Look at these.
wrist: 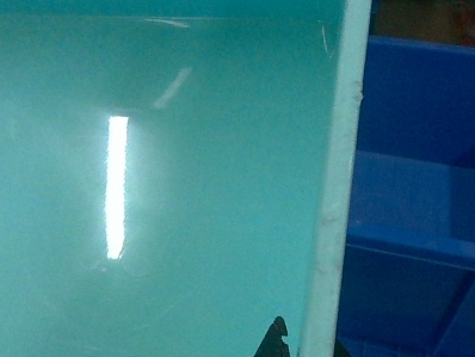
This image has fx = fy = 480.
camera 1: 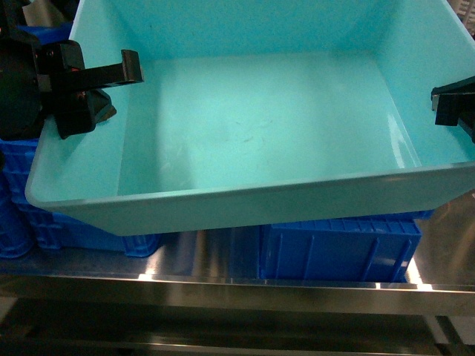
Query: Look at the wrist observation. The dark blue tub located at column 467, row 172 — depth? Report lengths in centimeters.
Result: About 70.2 cm
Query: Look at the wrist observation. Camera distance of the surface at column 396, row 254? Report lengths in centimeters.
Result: About 35.9 cm
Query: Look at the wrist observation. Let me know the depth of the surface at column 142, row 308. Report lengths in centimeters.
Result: About 15.9 cm
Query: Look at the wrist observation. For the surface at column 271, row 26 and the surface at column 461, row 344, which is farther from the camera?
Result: The surface at column 461, row 344
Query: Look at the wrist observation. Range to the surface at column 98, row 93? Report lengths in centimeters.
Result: About 19.3 cm
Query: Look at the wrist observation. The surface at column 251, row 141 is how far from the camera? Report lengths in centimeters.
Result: About 17.1 cm
